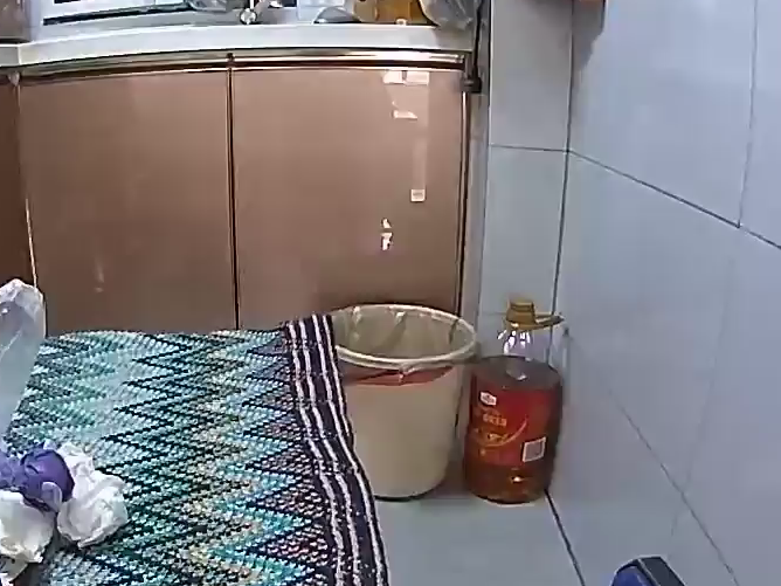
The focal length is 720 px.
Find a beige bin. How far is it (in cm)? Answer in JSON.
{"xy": [400, 418], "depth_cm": 116.5}
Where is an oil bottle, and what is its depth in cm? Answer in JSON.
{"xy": [510, 380], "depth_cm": 116.6}
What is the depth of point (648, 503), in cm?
79.8
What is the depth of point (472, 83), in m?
1.176
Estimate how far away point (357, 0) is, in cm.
164.0
